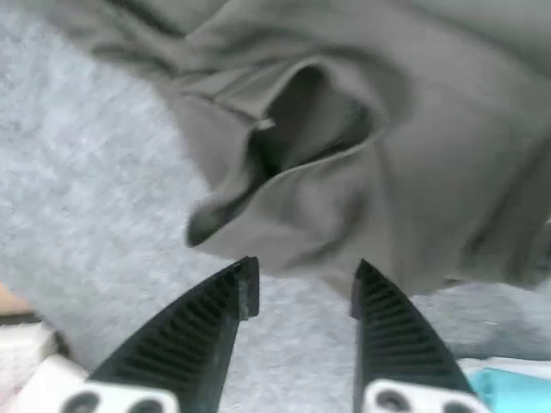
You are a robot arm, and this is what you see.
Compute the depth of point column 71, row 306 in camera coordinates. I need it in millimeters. Approximately 224 millimeters.
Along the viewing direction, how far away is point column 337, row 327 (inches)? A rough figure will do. 9 inches, roughly.
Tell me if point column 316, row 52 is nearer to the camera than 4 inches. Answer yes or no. No.
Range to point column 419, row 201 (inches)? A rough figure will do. It's about 7 inches away.
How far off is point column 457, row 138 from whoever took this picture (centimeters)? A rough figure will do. Roughly 16 centimeters.
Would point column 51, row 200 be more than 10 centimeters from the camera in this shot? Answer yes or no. Yes.
